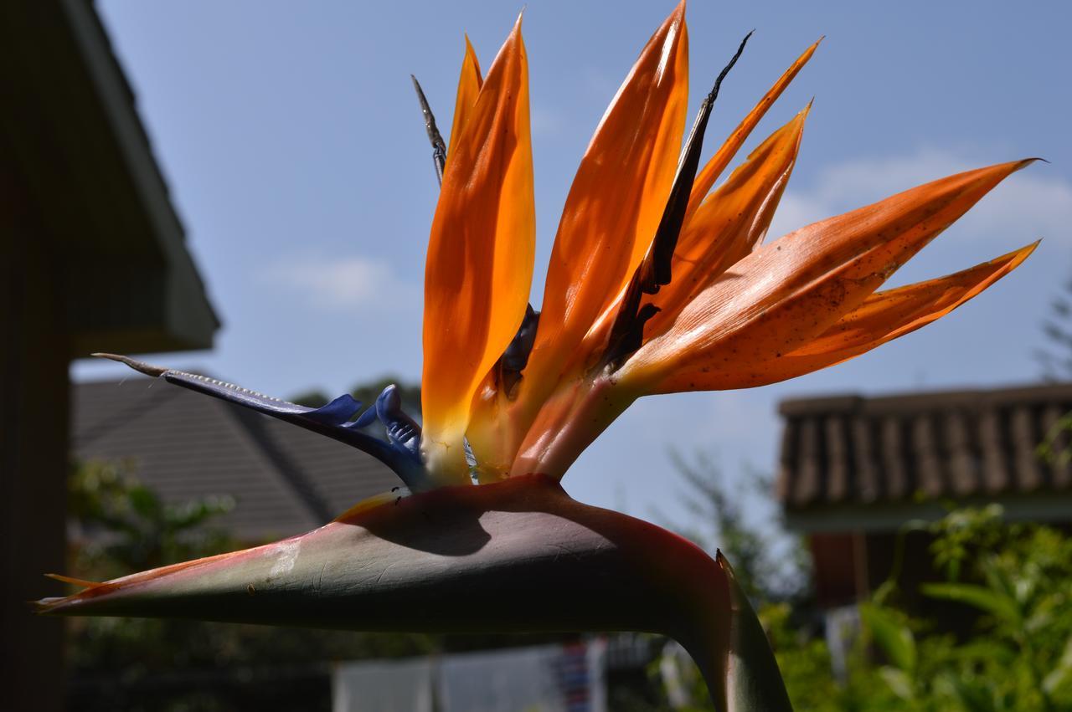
### Which is of larger size, the blue petal at (x=313, y=417) or the spotted petal at (x=801, y=286)?
the spotted petal

### Would a ruler show the orange petal at (x=476, y=257) as wider than 1 centimetre?
yes

### To grasp the spotted petal at (x=801, y=286), what opening width is needed? Answer in cm.
roughly 2.1 centimetres

### What's the biggest dimension of the orange petal at (x=476, y=257)? Answer in cm.
roughly 10.2 centimetres

